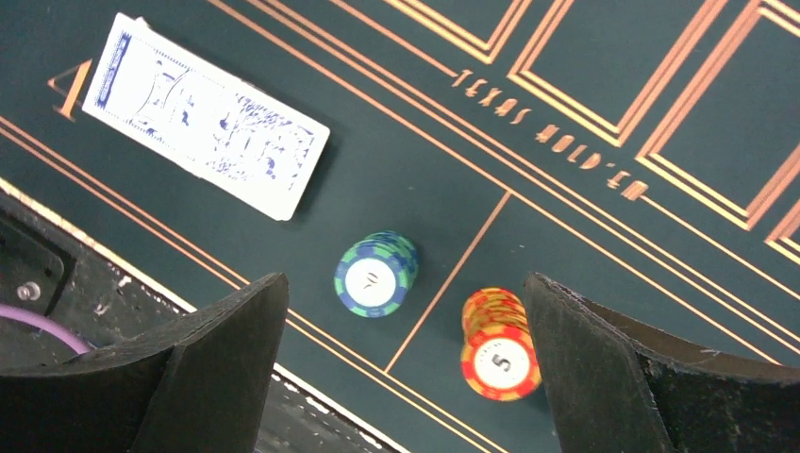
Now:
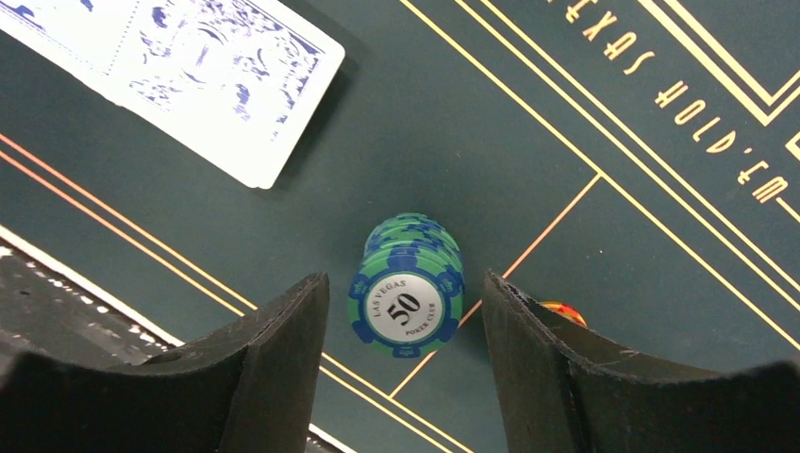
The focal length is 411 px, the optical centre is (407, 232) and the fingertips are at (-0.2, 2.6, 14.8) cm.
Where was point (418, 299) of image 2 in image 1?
[377, 275]
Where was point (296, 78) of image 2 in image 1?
[302, 150]
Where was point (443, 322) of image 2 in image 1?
[395, 289]
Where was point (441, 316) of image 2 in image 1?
[393, 285]
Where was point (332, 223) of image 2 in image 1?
[332, 241]
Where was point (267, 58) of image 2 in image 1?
[284, 141]
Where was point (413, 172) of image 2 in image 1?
[383, 202]
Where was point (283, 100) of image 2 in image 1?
[295, 164]
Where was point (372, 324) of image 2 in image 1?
[351, 294]
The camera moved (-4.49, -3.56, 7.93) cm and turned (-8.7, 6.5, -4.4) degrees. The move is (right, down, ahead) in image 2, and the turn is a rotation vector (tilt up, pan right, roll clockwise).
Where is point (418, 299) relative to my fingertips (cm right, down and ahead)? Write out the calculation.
Match in image 1: (377, 275)
Lens distortion: small
Without the rotation = (377, 275) rotated by (8.7, -6.5, 4.4) degrees = (329, 208)
Parallax in y = 208 − 299 = -91 px
Pixels from centre = 208 − 232 = -24 px
Depth = (focal length × move down − pixels from centre × move ahead) / parallax = (411 × (-3.56) − (-24) × 7.93) / (-91) = (-1463.16 − (-190.32)) / (-91) = -1272.84 / (-91) = 14.0 cm
Right of the camera = (x − centre x) × depth / focal length = (418 − 407) × 14.0 / 411 = 0.4 cm
Down from the camera = (y − centre y) × depth / focal length = (299 − 232) × 14.0 / 411 = 2.3 cm
From the fingertips = (right, down, depth) − fingertips = (0.4, 2.3, 14.0) − (-0.2, 2.6, 14.8) = (0.6, -0.3, -0.8) cm
Between the fingers? yes
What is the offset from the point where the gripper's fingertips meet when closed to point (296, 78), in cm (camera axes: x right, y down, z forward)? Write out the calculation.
Match in image 1: (302, 150)
Lens distortion: small
Without the rotation = (302, 150) rotated by (8.7, -6.5, 4.4) degrees = (254, 68)
Parallax in x = 254 − 296 = -42 px
Pixels from centre = 254 − 407 = -153 px
Depth = (focal length × move right − pixels from centre × move ahead) / parallax = (411 × (-4.49) − (-153) × 7.93) / (-42) = (-1845.39 − (-1213.29)) / (-42) = -632.1 / (-42) = 15.1 cm
Right of the camera = (x − centre x) × depth / focal length = (296 − 407) × 15.1 / 411 = -4.1 cm
Down from the camera = (y − centre y) × depth / focal length = (78 − 232) × 15.1 / 411 = -5.7 cm
From the fingertips = (right, down, depth) − fingertips = (-4.1, -5.7, 15.1) − (-0.2, 2.6, 14.8) = (-3.9, -8.3, 0.3) cm
Between the fingers? no
